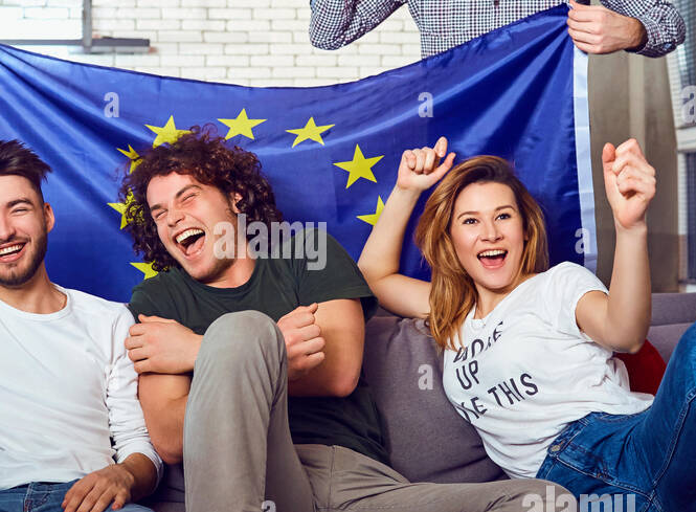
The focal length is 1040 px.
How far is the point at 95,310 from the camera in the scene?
1892 mm

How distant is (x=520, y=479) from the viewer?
1712 mm

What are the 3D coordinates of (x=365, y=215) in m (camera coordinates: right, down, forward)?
(0.04, -0.10, 2.46)

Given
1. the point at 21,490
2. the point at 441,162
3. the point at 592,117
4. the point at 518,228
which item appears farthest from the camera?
the point at 592,117

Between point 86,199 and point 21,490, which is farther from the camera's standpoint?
point 86,199

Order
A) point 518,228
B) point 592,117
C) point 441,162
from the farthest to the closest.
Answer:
point 592,117 > point 441,162 > point 518,228

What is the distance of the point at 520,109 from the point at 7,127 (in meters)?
1.21

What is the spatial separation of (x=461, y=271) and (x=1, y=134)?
45.2 inches

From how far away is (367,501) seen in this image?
1735mm

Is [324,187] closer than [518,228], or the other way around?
[518,228]

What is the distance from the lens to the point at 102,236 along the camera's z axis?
238 cm

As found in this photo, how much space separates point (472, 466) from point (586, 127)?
88 cm

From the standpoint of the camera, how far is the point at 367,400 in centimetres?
198

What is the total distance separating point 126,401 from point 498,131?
116 cm

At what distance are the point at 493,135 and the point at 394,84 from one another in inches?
10.5

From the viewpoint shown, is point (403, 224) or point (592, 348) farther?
point (403, 224)

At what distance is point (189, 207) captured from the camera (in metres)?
1.94

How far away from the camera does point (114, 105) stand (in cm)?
242

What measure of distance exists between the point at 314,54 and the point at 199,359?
14.5 ft

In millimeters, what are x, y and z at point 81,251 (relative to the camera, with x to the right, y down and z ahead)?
(-618, -10, 2374)

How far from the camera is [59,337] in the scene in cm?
182

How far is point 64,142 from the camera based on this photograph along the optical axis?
7.93 ft

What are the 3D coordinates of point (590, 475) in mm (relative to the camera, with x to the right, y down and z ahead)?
(396, 360, 1727)
